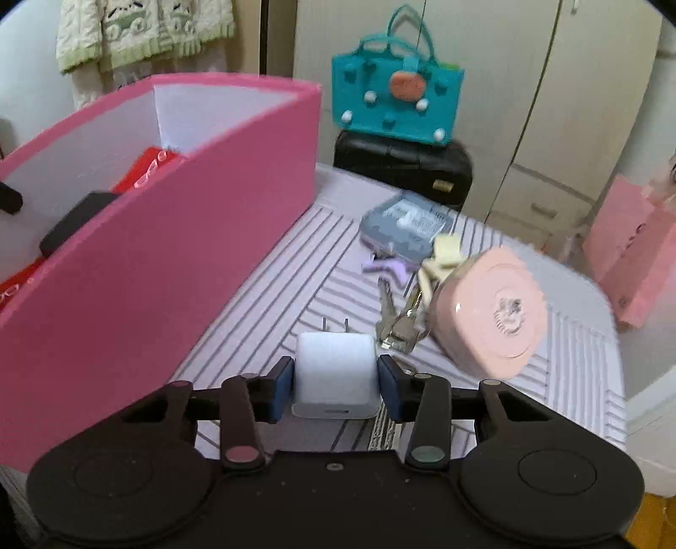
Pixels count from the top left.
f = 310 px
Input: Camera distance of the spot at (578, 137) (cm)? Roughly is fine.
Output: 63 cm
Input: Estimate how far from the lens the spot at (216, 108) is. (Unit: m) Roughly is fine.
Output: 0.24 m
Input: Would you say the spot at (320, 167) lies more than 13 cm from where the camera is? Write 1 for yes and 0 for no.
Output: 1
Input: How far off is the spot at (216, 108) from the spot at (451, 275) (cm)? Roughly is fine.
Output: 25 cm
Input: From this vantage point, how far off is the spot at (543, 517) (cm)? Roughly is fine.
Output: 3 cm
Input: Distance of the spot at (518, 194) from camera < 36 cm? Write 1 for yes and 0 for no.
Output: 0
